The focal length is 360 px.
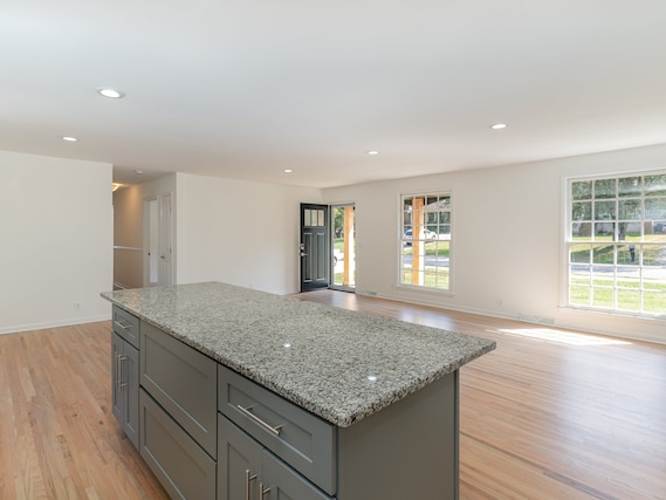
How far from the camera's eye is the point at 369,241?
7.50m

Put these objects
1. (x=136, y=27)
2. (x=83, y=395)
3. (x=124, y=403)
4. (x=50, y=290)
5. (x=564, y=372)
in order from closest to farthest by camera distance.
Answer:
1. (x=136, y=27)
2. (x=124, y=403)
3. (x=83, y=395)
4. (x=564, y=372)
5. (x=50, y=290)

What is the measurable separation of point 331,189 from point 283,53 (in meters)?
6.11

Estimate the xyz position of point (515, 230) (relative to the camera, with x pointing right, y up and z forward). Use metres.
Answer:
(2.72, 0.30, 5.58)

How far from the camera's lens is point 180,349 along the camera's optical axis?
157cm

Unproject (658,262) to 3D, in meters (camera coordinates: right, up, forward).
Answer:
(3.89, -0.15, 4.56)

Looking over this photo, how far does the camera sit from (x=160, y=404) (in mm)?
1733

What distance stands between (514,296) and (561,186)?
169 centimetres

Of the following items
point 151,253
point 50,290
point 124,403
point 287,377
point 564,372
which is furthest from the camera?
point 151,253

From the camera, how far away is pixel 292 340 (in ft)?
4.87

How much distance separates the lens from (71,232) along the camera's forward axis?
4.98 m

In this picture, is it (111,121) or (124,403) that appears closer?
(124,403)

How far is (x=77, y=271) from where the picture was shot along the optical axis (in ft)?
16.6

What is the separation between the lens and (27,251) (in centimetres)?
463

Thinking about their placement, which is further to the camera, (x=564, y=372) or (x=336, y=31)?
(x=564, y=372)

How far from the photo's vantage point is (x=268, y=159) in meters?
4.99

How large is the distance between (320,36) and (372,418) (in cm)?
183

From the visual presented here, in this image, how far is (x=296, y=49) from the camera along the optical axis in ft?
6.68

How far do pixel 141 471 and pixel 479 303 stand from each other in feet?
17.4

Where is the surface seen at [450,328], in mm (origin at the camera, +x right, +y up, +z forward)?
(1558, -1051, 4964)

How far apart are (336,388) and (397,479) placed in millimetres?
405

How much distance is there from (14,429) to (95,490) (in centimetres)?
103
